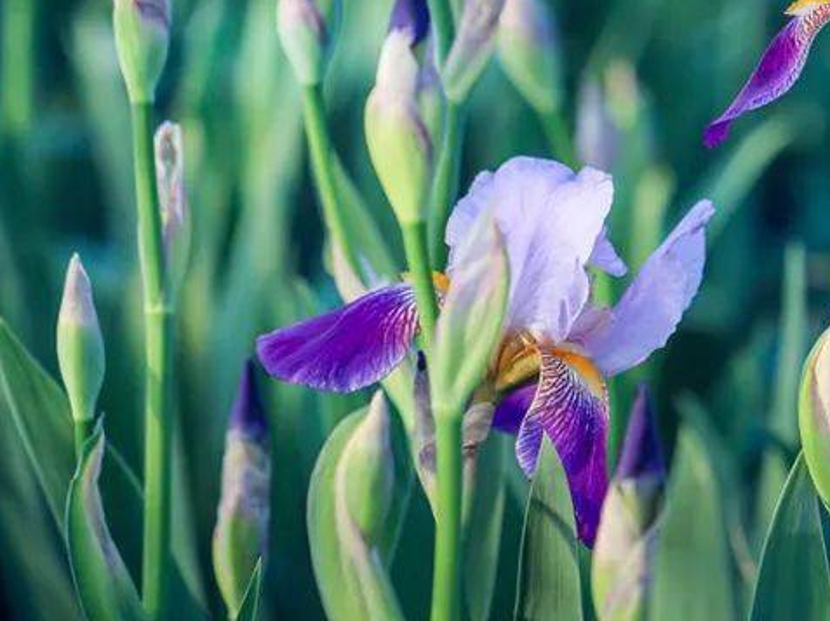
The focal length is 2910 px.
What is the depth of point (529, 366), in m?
0.711
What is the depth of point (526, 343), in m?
0.708
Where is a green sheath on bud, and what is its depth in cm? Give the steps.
Location: (79, 345)
Endpoints: (73, 256), (86, 425)
Size in pixels = √((86 − 73)² + (425 − 256)²) = 169 px
True size ≈ 4.3 cm
Distance = focal length × true size ÷ size in pixels = 2910 × 4.3 ÷ 169 = 74.0 cm
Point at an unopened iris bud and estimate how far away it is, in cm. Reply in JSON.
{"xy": [404, 100], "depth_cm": 69.9}
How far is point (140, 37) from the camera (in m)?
0.741
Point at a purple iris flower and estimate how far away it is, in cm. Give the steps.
Location: (535, 322)
Endpoints: (270, 371), (703, 273)
Size in pixels = √((703 − 270)² + (371 − 273)²) = 444 px
True size ≈ 10.7 cm
Distance = focal length × true size ÷ size in pixels = 2910 × 10.7 ÷ 444 = 70.1 cm
